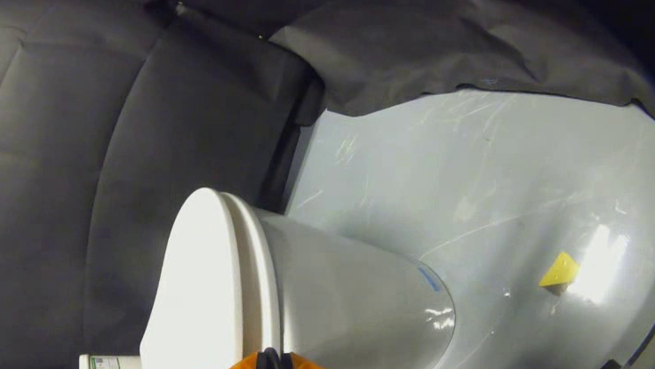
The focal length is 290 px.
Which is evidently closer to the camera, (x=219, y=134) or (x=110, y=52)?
(x=110, y=52)

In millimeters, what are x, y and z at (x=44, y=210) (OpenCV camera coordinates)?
(-747, 29, 483)

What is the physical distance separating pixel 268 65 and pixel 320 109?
0.246 metres

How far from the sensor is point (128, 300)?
0.718 metres

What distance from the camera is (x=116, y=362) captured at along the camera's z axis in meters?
0.358

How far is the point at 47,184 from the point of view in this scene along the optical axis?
480 mm

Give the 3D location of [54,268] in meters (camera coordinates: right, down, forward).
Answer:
(-0.798, 0.238, 0.517)

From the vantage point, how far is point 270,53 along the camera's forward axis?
0.804 metres

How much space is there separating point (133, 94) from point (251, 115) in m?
0.373

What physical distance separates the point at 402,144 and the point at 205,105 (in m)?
0.548

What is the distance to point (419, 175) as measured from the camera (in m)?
0.574

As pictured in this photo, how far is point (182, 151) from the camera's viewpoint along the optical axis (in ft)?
2.447

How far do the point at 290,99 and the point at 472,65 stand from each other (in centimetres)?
62.6

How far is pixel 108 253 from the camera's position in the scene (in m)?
0.647

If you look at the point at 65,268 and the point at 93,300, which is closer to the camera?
the point at 65,268

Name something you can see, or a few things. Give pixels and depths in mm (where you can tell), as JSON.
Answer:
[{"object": "small yellow triangle", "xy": [561, 270]}, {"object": "toilet lid", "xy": [192, 294]}, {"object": "seat", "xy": [249, 284]}, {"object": "pale glossy floor", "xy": [499, 196], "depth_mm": 436}]

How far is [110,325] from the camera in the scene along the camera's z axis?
2.210 feet

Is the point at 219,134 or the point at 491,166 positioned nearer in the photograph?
the point at 491,166
